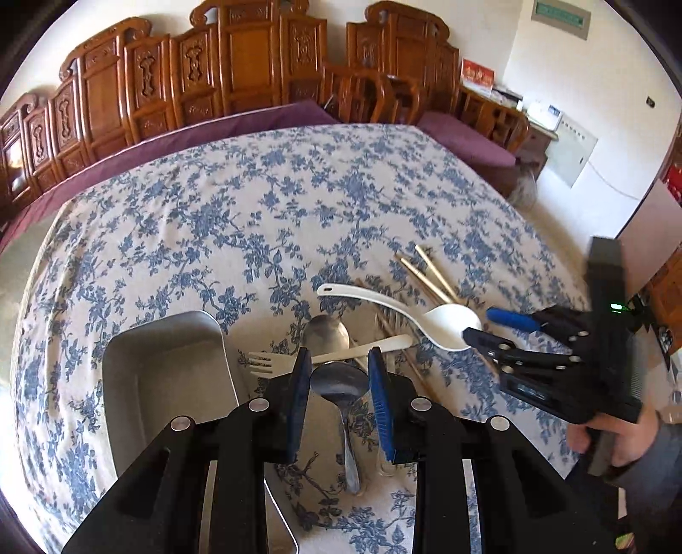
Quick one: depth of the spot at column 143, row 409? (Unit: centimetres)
17.7 centimetres

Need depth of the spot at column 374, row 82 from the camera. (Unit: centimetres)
60.6 centimetres

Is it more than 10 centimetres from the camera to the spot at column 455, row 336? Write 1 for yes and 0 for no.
1

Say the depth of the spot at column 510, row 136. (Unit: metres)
0.968 metres

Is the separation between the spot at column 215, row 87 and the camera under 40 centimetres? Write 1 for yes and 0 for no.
0

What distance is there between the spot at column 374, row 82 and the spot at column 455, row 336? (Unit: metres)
0.766 metres

